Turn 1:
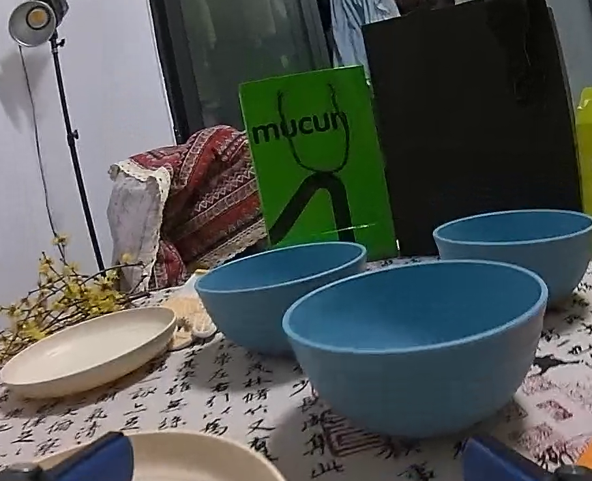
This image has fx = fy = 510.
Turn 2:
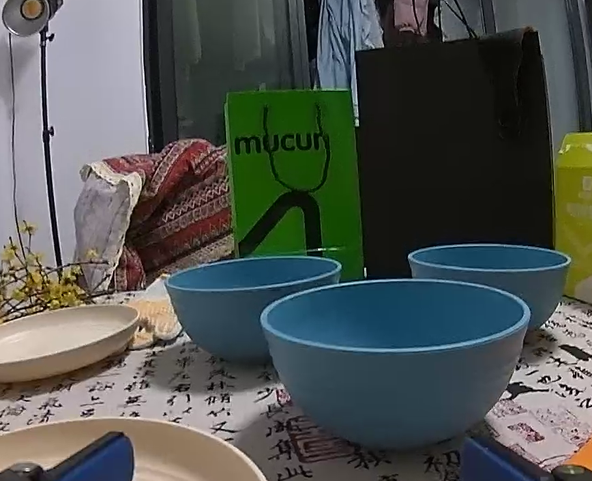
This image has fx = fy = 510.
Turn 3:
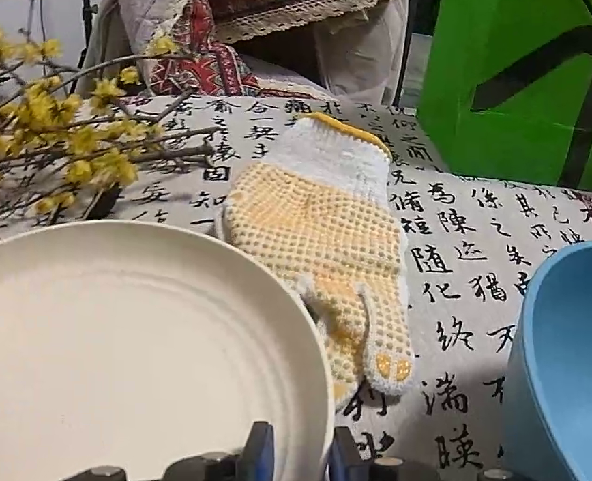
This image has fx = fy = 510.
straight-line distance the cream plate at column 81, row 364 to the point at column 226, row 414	6 centimetres
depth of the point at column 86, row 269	21 centimetres
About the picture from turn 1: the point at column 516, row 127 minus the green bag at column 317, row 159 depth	-10 centimetres
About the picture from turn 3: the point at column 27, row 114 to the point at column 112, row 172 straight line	7 centimetres
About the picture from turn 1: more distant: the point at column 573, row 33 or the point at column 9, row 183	the point at column 573, row 33
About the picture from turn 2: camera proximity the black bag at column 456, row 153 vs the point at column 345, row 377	the point at column 345, row 377
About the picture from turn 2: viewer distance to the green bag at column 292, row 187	69 centimetres
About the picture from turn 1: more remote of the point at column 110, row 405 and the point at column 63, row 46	the point at column 63, row 46
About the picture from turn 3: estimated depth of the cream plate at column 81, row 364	18 centimetres
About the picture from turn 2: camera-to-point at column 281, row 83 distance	223 centimetres
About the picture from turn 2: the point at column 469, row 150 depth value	62 centimetres
